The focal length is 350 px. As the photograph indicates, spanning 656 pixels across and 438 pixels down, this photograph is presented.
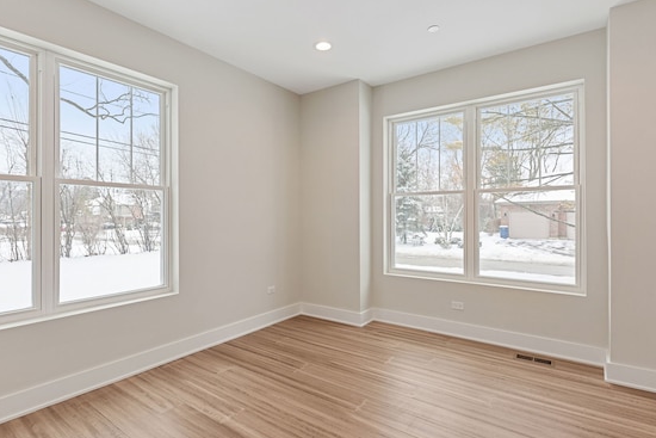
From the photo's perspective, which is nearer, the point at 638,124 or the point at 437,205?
the point at 638,124

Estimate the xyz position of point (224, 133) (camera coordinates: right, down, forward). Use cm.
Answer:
(-108, -89, 364)

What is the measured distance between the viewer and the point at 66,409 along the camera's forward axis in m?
2.25

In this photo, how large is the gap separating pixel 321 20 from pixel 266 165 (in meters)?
1.73

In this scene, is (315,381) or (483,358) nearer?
(315,381)

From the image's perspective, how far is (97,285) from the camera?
271 cm

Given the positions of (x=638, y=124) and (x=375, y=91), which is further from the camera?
(x=375, y=91)

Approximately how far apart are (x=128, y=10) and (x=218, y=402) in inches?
119

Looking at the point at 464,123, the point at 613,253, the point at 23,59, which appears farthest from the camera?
the point at 464,123

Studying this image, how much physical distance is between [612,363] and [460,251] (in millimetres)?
1543

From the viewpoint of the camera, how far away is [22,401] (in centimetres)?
218

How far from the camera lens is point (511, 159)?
3.66m

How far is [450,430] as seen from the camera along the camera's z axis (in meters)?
2.13

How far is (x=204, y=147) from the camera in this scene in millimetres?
3423

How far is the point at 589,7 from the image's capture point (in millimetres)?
2841

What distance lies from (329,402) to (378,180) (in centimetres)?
269

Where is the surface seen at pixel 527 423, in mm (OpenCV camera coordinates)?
(1230, 1262, 2221)

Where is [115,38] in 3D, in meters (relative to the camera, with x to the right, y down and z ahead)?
(-1.69, -1.43, 2.74)

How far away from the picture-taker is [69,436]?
198 cm

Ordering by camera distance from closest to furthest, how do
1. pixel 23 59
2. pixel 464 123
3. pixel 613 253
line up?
pixel 23 59 → pixel 613 253 → pixel 464 123

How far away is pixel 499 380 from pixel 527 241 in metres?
1.44

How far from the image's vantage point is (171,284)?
10.5ft

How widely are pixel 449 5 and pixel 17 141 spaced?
3263mm
